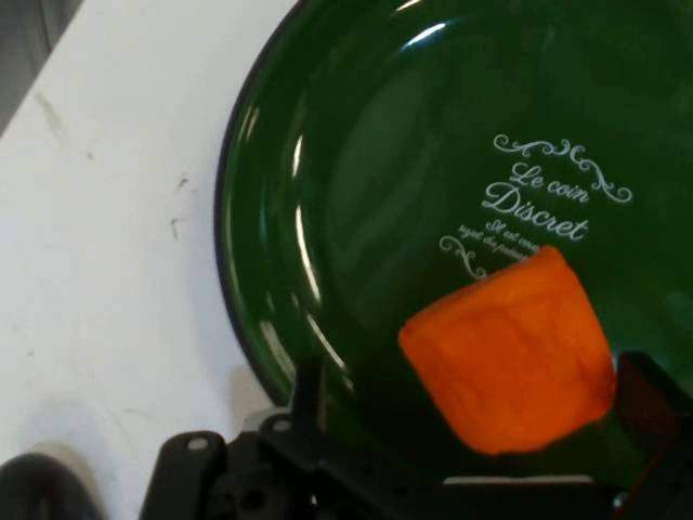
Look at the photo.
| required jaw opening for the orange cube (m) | 0.055 |
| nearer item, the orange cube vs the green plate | orange cube |
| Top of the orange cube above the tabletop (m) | 0.059 |
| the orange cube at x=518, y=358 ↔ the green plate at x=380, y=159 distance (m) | 0.106 |
